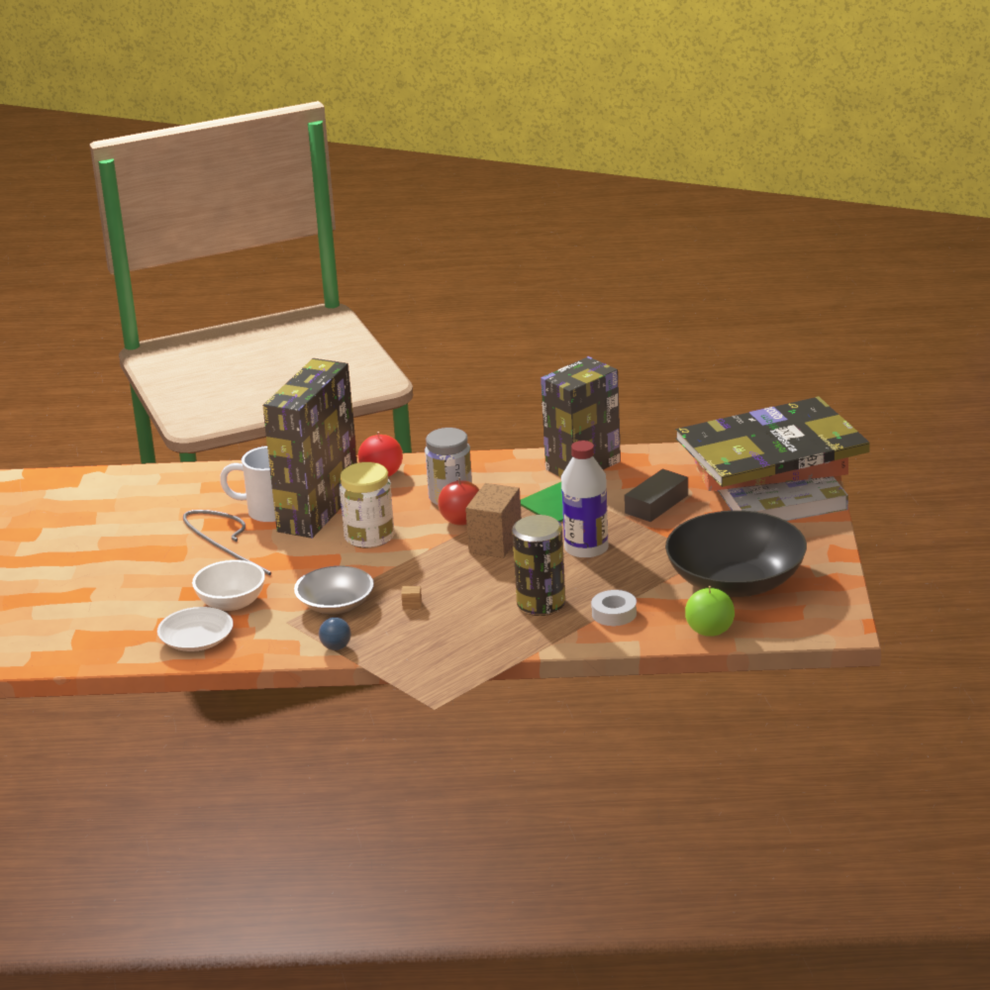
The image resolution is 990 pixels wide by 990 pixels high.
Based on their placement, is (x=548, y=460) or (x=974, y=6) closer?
(x=548, y=460)

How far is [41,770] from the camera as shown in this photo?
13.190 ft

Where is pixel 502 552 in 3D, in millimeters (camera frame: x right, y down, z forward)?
(10, 80, 3343)

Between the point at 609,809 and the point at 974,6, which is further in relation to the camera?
the point at 974,6

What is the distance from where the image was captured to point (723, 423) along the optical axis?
349.9 cm

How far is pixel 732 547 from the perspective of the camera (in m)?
3.316

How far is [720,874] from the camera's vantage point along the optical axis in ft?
12.095

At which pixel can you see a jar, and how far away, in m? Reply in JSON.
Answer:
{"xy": [446, 459], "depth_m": 3.435}

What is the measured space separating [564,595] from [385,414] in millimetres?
1910

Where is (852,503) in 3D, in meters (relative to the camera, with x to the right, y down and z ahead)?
(0.690, 0.016, 4.649)

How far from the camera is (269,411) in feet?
10.971

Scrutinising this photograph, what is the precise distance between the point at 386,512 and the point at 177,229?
1.123 metres

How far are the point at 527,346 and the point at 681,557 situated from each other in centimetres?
209.5

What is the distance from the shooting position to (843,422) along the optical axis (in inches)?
137.09

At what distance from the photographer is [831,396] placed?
504.2cm

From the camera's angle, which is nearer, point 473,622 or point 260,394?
point 473,622

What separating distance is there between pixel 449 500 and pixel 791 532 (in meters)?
0.484

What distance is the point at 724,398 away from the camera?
5.060 m
